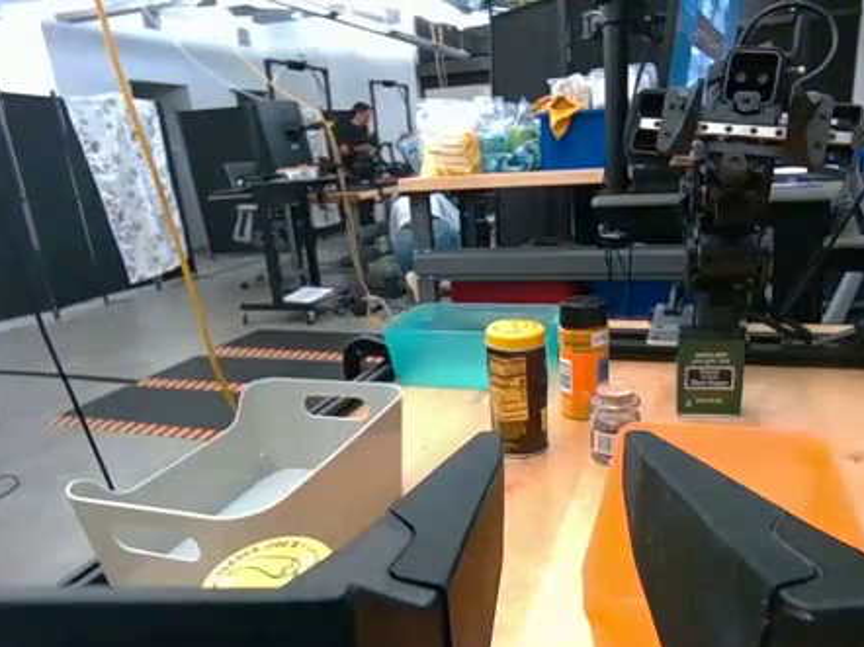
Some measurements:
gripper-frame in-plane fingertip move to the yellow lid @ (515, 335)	Right by 0.1 cm and down by 10.1 cm.
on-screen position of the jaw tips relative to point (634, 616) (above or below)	Above.
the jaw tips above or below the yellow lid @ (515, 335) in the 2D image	Below.
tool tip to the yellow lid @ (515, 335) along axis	38.8 cm.
